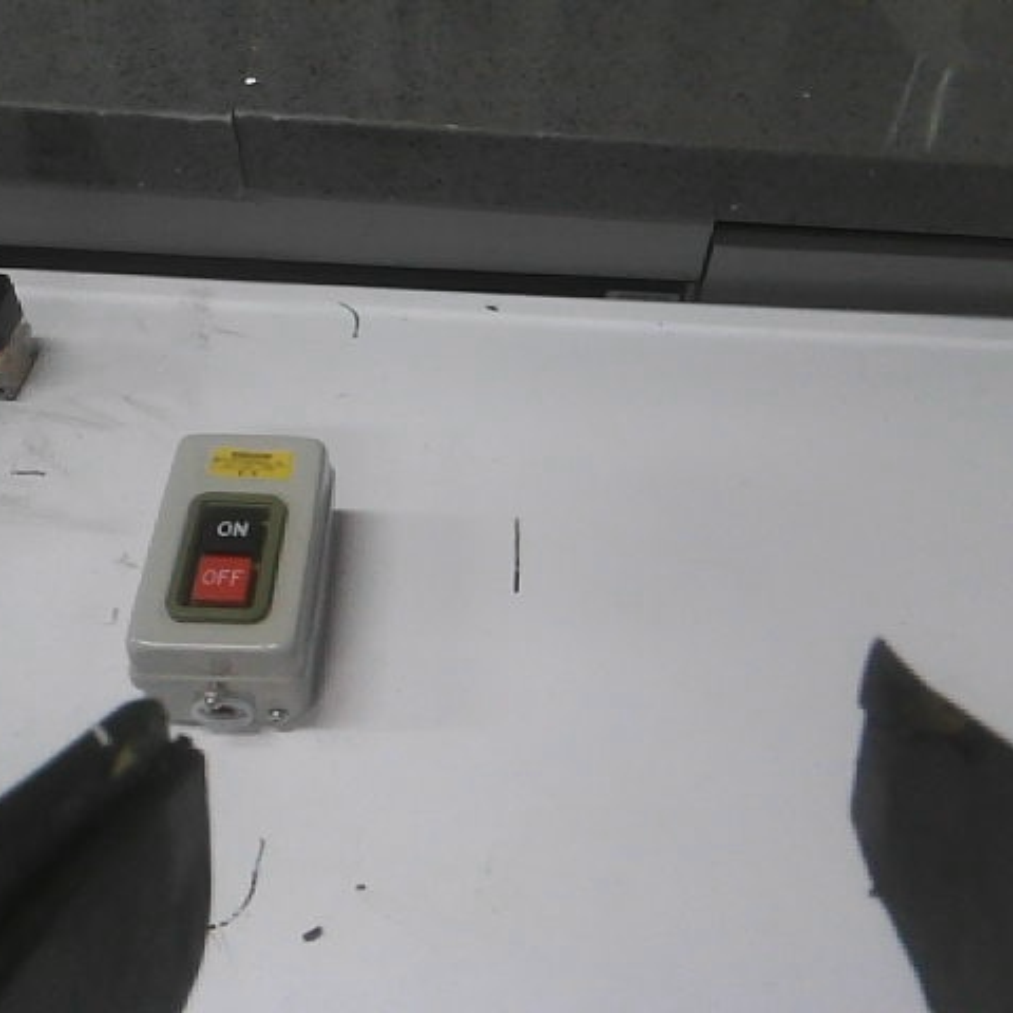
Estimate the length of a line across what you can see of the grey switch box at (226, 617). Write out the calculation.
Real size ≈ 10.6 cm
Opposite edges: (218, 728), (241, 436)
Apparent size = √((241 - 218)² + (728 - 436)²) = 293 px
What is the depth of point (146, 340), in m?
0.494
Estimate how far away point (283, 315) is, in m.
0.510
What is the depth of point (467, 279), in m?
0.542
